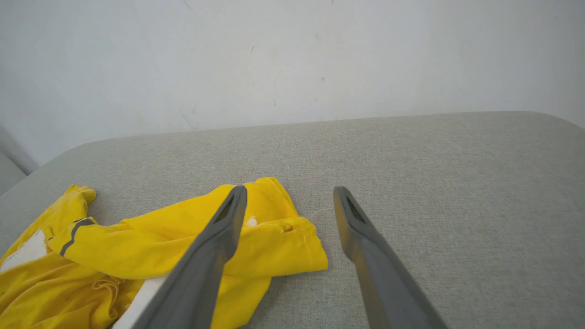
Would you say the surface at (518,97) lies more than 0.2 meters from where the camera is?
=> yes
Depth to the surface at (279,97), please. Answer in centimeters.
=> 57 centimeters
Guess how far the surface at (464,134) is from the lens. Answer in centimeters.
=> 34 centimeters
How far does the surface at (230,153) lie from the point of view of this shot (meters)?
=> 0.36 meters
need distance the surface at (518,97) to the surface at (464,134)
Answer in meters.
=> 0.34 meters
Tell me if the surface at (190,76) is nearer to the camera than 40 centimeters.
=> no
